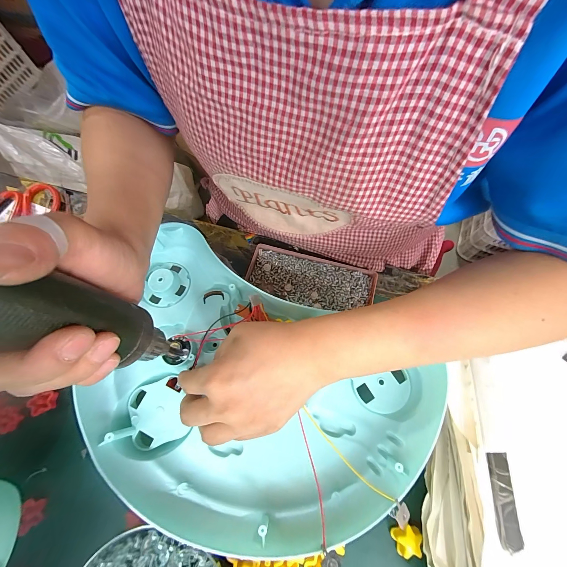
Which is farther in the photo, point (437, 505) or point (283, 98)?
point (437, 505)

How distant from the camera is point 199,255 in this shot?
290 mm

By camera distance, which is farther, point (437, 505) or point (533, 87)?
point (437, 505)

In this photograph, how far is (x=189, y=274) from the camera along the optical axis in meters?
0.29

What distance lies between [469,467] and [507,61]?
29.3 centimetres

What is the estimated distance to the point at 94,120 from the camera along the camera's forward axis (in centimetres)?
23.5

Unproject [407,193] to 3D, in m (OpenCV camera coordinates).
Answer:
(0.080, -0.058, 0.162)

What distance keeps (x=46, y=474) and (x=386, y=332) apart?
368 millimetres

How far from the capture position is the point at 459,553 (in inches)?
8.11

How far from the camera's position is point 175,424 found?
23.8 centimetres

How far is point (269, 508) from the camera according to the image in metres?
0.20

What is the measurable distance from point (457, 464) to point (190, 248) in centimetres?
34.4

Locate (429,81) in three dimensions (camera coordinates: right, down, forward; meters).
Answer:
(0.069, -0.095, 0.118)

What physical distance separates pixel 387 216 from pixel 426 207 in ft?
0.08

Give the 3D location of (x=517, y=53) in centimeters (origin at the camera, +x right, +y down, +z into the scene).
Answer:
(9.6, -9.5, 10.3)

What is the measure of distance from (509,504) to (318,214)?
0.31 meters

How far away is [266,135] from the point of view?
0.522ft

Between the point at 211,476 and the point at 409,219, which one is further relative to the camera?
the point at 211,476

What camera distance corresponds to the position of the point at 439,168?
0.15 metres

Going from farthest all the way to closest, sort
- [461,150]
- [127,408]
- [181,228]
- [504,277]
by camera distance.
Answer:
[181,228] > [127,408] > [504,277] > [461,150]

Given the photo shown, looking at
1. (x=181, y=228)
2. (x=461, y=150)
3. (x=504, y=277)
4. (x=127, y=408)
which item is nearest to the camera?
(x=461, y=150)

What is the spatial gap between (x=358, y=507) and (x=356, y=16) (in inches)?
11.61

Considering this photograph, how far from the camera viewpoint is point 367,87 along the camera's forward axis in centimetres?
12.0
